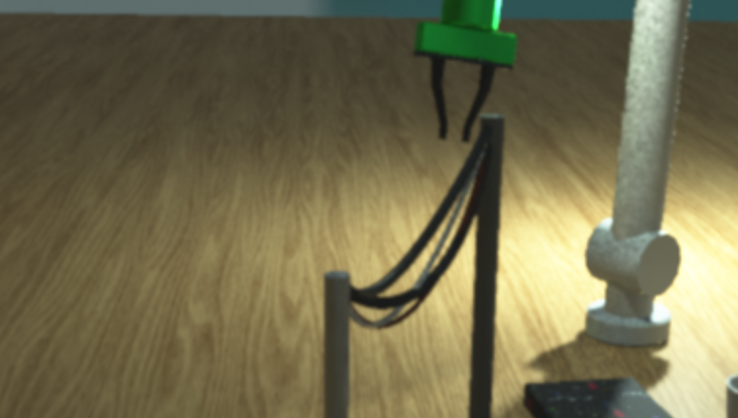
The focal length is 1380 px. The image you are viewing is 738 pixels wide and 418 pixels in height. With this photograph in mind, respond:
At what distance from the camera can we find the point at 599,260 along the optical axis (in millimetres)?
1901

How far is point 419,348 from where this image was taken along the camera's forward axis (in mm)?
1869

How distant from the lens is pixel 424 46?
162.9 cm

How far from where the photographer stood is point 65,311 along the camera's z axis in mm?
2004

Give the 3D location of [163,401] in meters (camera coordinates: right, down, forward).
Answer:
(-0.250, 0.234, 1.671)

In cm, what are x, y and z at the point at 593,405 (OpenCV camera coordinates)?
(26.4, 23.0, 160.3)

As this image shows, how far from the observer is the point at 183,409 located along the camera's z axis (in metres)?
1.648

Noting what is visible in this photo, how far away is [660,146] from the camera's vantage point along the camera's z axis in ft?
6.063

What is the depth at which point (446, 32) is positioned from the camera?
163.7 cm

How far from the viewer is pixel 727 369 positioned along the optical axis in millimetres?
1803

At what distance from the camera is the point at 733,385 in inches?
57.48
